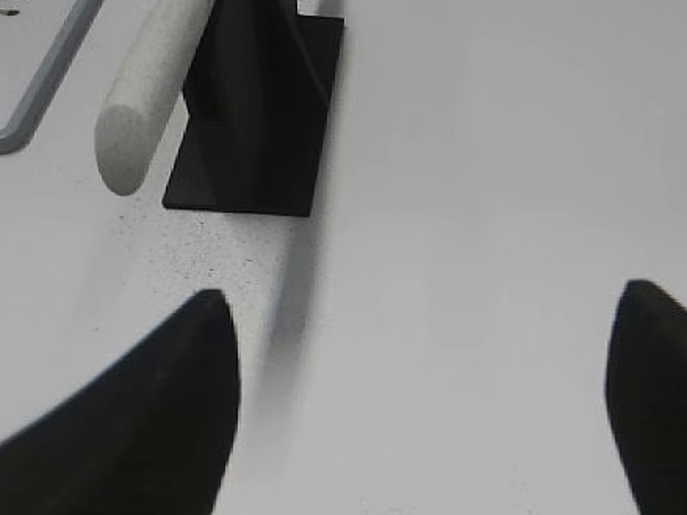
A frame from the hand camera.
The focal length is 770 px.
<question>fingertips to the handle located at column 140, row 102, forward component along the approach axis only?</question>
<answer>About 14.9cm, forward only.</answer>
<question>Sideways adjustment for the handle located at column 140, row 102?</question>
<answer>Close to 9.4cm to the left.</answer>
